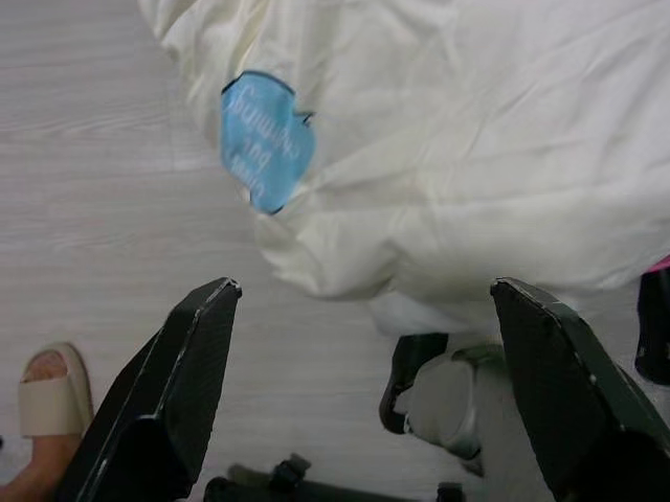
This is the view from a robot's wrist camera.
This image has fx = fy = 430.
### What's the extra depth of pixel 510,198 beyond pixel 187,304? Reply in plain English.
Roughly 4.9cm farther from the camera.

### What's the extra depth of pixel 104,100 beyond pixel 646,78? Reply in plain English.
Roughly 54.3cm farther from the camera.

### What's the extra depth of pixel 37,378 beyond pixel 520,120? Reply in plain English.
Roughly 56.4cm farther from the camera.

